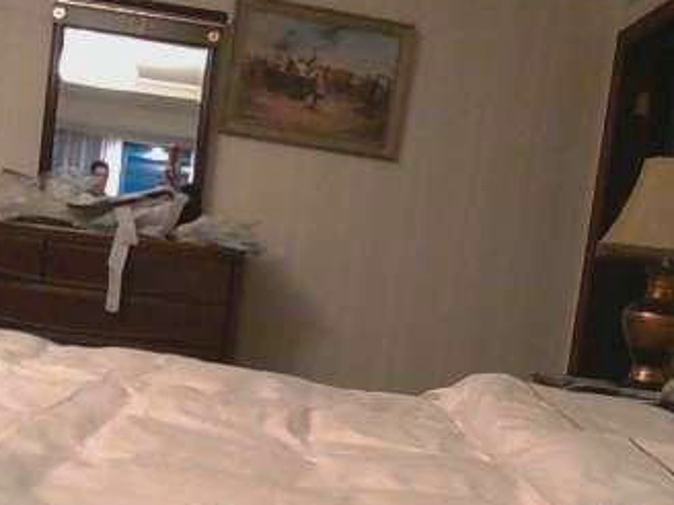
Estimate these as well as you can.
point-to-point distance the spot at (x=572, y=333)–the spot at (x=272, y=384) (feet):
8.5
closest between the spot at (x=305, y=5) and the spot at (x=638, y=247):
spot at (x=638, y=247)
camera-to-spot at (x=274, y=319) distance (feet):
12.4
